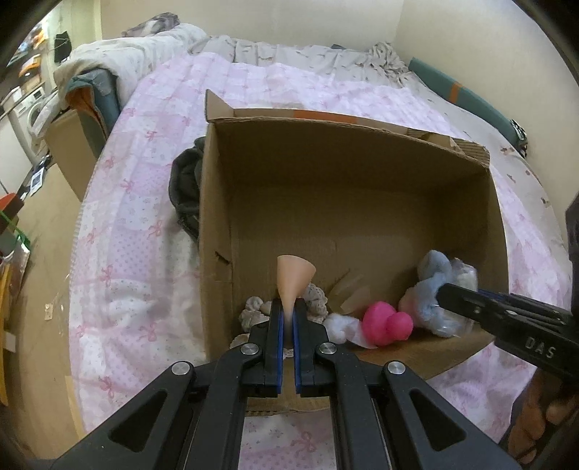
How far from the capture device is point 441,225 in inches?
9.72

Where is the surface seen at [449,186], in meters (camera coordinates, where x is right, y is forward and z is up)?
(0.203, 0.218, 0.075)

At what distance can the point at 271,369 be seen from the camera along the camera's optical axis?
0.232 feet

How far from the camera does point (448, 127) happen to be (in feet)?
1.822

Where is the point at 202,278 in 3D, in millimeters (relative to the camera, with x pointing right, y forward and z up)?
(-43, 106, -17)

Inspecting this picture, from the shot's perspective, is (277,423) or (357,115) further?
(357,115)

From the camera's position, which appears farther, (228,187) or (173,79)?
(173,79)

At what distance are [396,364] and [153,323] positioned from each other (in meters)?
0.214

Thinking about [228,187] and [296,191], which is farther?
[296,191]

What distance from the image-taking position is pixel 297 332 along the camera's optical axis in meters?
0.092

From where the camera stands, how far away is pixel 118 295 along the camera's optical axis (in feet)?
0.605

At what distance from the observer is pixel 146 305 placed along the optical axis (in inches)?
7.57

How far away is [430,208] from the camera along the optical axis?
251mm

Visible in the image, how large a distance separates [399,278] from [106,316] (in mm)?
331

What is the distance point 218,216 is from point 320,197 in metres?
0.121

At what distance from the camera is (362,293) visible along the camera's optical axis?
0.681 feet

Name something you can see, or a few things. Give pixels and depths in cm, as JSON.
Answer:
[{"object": "cardboard box", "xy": [326, 174], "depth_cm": 20.4}, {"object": "pink bow-print quilt", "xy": [138, 217], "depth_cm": 24.1}, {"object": "peach-coloured cone", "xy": [295, 277], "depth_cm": 11.7}, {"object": "pink squishy", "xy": [385, 324], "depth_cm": 18.6}]

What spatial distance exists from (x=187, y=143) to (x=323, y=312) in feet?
1.162
